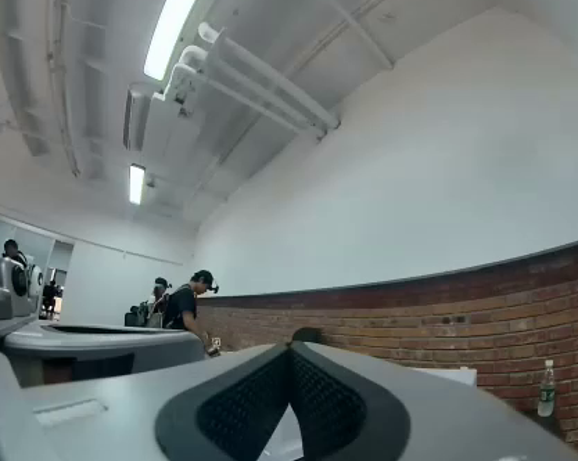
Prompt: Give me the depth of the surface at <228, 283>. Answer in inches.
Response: The surface at <228, 283> sits 103.6 in from the camera.

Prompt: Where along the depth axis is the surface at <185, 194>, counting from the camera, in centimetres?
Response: The camera sees the surface at <185, 194> at a depth of 366.5 cm.

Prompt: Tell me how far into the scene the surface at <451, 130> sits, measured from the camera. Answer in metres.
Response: Seen from the camera, the surface at <451, 130> lies at a depth of 0.924 m.

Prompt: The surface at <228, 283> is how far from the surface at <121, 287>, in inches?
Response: From the surface at <121, 287> to the surface at <228, 283> it is 105.7 in.

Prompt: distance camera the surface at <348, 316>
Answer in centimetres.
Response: Measured from the camera, the surface at <348, 316> is 130.4 cm away.

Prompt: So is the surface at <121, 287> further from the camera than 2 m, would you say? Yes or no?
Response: Yes.

